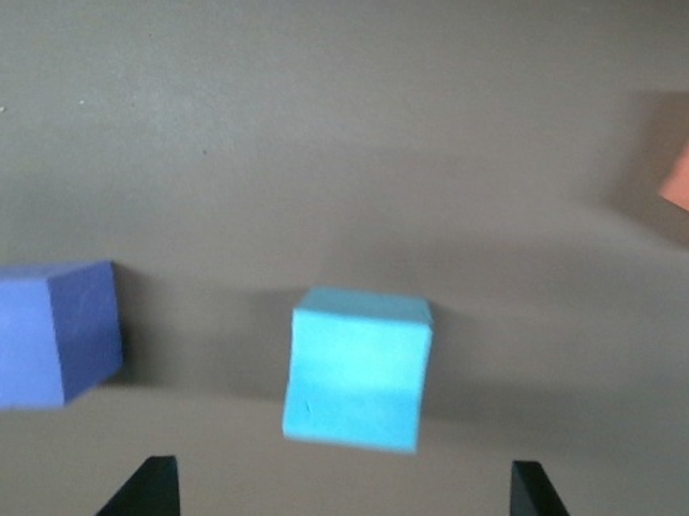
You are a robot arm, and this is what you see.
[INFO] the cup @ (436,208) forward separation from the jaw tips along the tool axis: not in frame
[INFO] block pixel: (357,369)
